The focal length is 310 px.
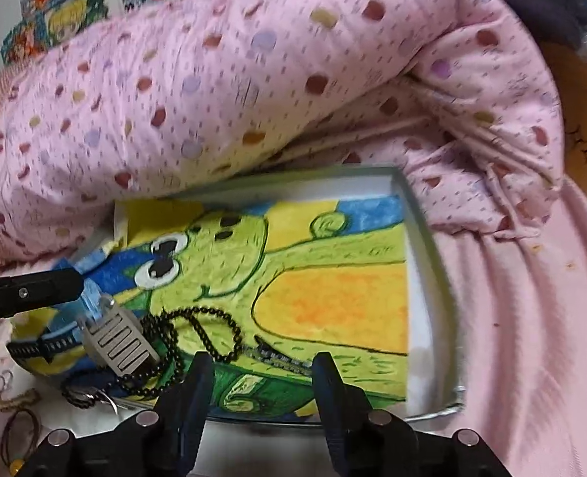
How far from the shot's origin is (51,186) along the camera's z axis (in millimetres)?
252

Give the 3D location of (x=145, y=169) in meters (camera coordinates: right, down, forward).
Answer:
(-0.131, -0.066, 0.249)

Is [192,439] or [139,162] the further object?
[139,162]

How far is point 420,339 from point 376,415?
11.5cm

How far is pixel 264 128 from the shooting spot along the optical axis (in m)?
0.240

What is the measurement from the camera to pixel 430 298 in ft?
0.619

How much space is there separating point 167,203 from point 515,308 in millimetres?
365

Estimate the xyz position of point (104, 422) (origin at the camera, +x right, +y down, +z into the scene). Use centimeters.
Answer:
(-12.9, 12.3, 15.2)

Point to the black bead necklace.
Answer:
(199,329)

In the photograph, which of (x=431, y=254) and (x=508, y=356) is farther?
(x=431, y=254)

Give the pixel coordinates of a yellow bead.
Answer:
(17,466)

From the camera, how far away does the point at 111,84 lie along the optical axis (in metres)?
0.247

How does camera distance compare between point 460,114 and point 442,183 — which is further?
point 442,183

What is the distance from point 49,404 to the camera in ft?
0.530

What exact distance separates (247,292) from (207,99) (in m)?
0.158

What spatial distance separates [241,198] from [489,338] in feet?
0.910

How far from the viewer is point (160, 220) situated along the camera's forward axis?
342 mm

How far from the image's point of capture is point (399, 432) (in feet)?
0.216

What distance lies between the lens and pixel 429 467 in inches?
2.31
